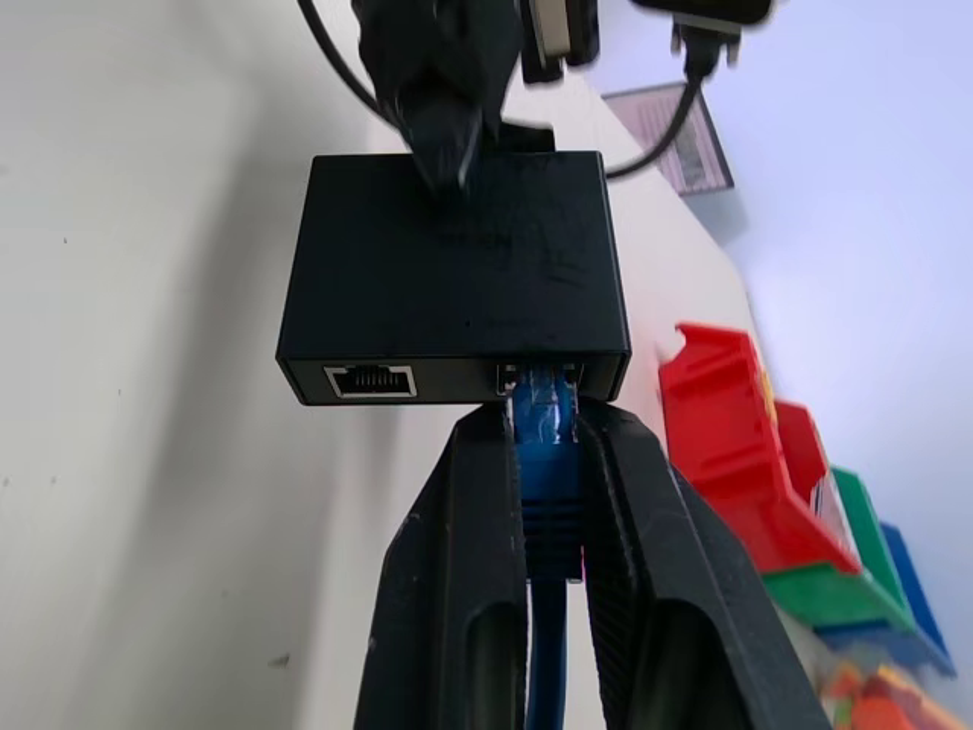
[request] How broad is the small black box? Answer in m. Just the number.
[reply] 0.039
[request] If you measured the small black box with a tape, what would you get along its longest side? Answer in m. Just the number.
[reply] 0.060
